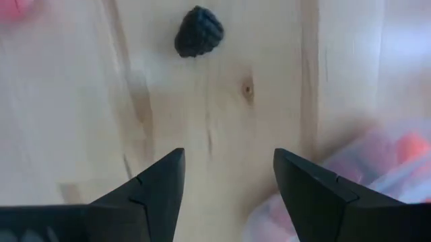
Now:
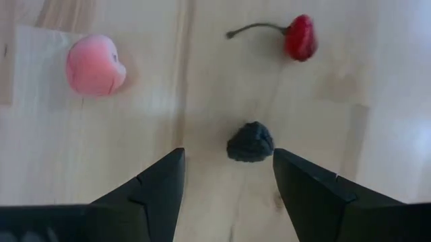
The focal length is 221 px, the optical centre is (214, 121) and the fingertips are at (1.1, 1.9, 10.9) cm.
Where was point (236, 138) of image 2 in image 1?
[181, 30]
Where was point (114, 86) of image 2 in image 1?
[21, 3]
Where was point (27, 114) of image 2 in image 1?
out of view
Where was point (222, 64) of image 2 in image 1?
out of view
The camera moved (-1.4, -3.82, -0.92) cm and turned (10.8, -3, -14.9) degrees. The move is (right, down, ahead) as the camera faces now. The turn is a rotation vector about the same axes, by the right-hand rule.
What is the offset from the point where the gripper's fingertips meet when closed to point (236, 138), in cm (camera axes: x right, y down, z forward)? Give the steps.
In image 1: (181, 30)
Lens distortion: small
Corrected for the turn = (181, 30) rotated by (-10.8, 3, 14.9) degrees = (212, 72)
Disparity in y = 72 - 138 = -66 px
Pixels from centre = 72 - 121 = -49 px
Depth = (focal length · move down - pixels from centre · move ahead) / disparity = (221 · (-3.82) - (-49) · (-0.92)) / (-66) = (-844.22 - 45.08) / (-66) = -889.3 / (-66) = 13.5 cm
Right of the camera = (x - centre x) · depth / focal length = (236 - 214) · 13.5 / 221 = 1.3 cm
Down from the camera = (y - centre y) · depth / focal length = (138 - 121) · 13.5 / 221 = 1.0 cm
Offset = (right, down, depth) - fingertips = (1.3, 1.0, 13.5) - (1.1, 1.9, 10.9) = (0.2, -0.9, 2.6) cm
Would closing now pinch that exact spot? no
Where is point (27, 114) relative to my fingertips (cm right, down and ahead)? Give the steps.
In image 1: out of view, so can't triangulate
Depth by eye ≈ 13.2 cm
Right of the camera = (x - centre x) · depth / focal length = (27 - 214) · 13.2 / 221 = -11.2 cm
Down from the camera = (y - centre y) · depth / focal length = (114 - 121) · 13.2 / 221 = -0.4 cm
Offset = (right, down, depth) - fingertips = (-11.2, -0.4, 13.2) - (1.1, 1.9, 10.9) = (-12.3, -2.3, 2.3) cm
Would closing now pinch that exact spot? no
